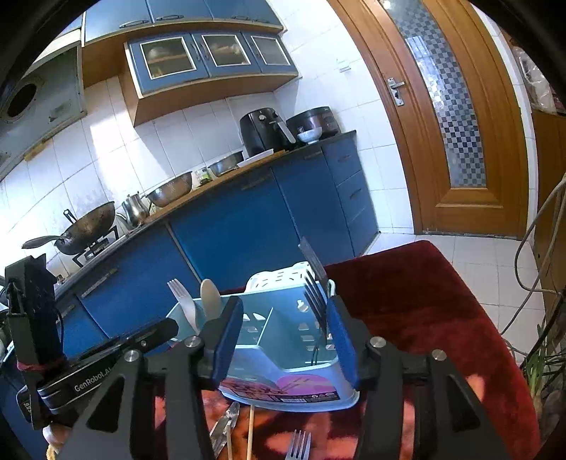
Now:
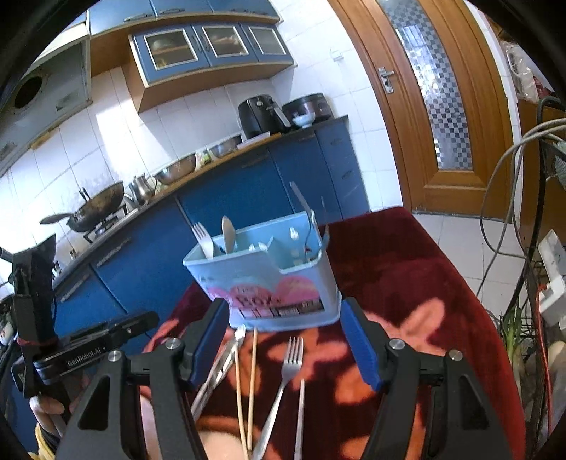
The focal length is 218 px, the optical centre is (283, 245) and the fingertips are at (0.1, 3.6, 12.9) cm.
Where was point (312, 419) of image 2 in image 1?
out of view
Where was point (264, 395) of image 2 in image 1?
out of view
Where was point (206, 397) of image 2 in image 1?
out of view
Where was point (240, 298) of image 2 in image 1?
[230, 384]
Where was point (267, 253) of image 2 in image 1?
[261, 352]
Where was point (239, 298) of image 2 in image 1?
[229, 384]
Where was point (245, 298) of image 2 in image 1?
[237, 385]
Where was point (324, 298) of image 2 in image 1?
[340, 391]
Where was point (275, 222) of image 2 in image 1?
[275, 286]
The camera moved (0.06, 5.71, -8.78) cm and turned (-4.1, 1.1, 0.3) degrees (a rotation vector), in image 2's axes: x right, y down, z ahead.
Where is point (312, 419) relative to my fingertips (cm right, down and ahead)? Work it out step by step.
Match in image 1: out of view, so can't triangulate
Depth ≈ 16.5 cm
Right of the camera ≈ 2.9 cm
Down from the camera ≈ 17.4 cm
Offset = (right, down, depth) - fingertips = (2.9, 17.4, 16.5) - (0.1, 3.6, 12.9) = (2.8, 13.8, 3.6) cm
If I closed now, would that point be between the fingertips? no
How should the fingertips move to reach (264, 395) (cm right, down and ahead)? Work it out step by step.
Match in image 1: out of view, so can't triangulate
Depth ≈ 21.0 cm
Right of the camera ≈ -2.3 cm
Down from the camera ≈ 17.4 cm
Offset = (right, down, depth) - fingertips = (-2.3, 17.4, 21.0) - (0.1, 3.6, 12.9) = (-2.4, 13.8, 8.1) cm
If I closed now, would that point be between the fingertips? no
